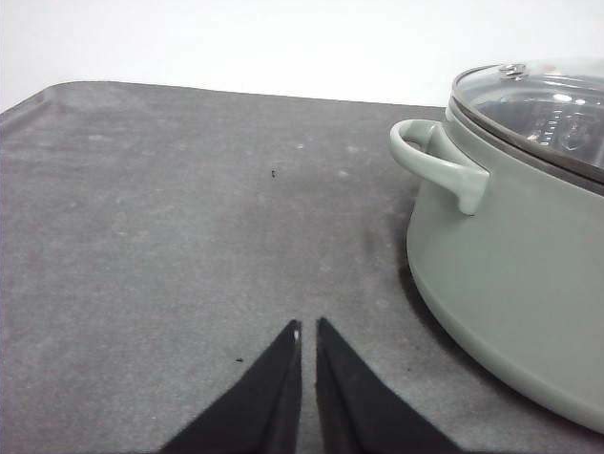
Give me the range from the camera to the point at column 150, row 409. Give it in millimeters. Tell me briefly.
Maybe 231mm.

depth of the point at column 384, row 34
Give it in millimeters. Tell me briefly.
Estimated at 666mm.

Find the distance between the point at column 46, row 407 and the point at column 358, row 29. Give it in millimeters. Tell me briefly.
About 625mm.

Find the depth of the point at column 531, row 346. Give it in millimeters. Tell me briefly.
About 214mm.

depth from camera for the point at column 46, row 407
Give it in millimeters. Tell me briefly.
It's about 228mm away.

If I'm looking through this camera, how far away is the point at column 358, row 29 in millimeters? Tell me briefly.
I'd estimate 661mm.

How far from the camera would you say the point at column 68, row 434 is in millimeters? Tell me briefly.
About 216mm from the camera.

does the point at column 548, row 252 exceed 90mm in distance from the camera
Yes.

